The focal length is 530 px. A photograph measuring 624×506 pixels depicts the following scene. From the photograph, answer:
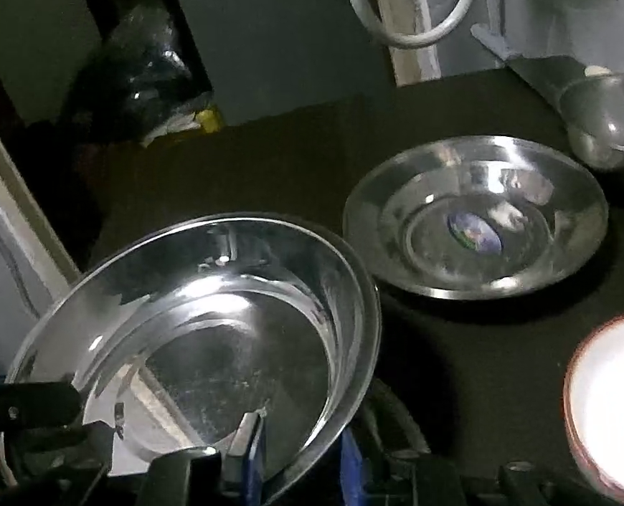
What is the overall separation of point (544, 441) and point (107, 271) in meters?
0.208

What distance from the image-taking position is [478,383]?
0.778 ft

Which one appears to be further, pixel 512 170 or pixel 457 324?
pixel 512 170

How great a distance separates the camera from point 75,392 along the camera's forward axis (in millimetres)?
190

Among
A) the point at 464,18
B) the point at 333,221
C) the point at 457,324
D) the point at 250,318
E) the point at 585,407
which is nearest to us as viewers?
the point at 585,407

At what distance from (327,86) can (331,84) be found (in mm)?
10

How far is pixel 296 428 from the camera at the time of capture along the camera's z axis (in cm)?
17.6

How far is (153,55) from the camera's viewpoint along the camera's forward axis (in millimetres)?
1601

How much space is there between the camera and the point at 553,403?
217 millimetres

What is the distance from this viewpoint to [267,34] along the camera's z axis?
106.1cm

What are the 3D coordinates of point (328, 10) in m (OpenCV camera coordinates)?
(0.037, -0.510, 1.037)

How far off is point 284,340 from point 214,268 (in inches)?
2.04

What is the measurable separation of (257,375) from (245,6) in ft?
3.279

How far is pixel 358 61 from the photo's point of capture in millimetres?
1111

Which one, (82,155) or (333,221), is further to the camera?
(82,155)

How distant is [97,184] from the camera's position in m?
1.711

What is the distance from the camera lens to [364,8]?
580 mm

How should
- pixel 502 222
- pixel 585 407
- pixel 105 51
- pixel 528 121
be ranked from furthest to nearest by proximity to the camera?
pixel 105 51, pixel 528 121, pixel 502 222, pixel 585 407

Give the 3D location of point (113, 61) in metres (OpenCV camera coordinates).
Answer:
(-0.651, -0.650, 1.611)

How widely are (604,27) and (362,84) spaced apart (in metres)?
0.775

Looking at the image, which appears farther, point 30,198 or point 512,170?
point 30,198

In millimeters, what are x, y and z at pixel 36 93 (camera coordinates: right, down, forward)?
(-906, -549, 1549)

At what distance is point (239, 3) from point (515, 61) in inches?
27.99
